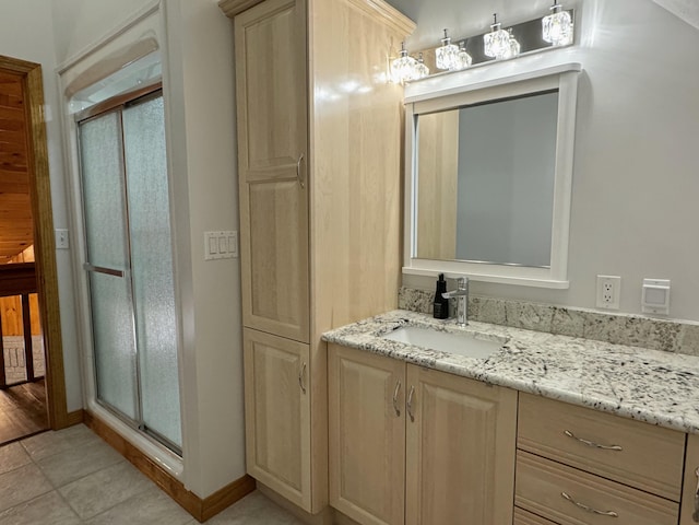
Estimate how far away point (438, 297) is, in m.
1.82
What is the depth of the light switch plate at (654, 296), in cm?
140.7
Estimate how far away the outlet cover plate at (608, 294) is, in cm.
149.6
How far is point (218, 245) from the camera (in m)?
1.75
